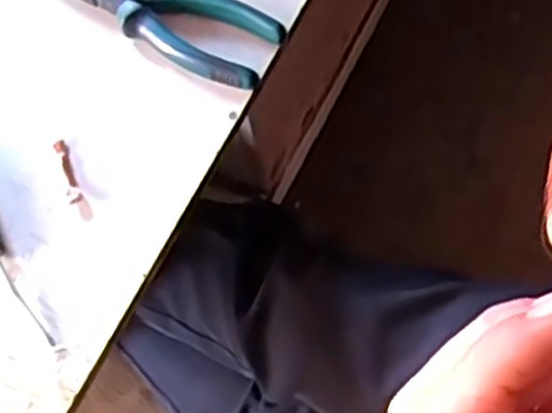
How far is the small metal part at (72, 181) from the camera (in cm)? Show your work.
Edges: (56, 141), (85, 220)
Actual size ≈ 5.2 cm
Size in the image = √((85 − 56)² + (220 − 141)²) = 84 px
Focal length ≈ 830 px
Distance from the camera = focal length × actual size / size in the image = 830 × 5.2 / 84 = 51.4 cm
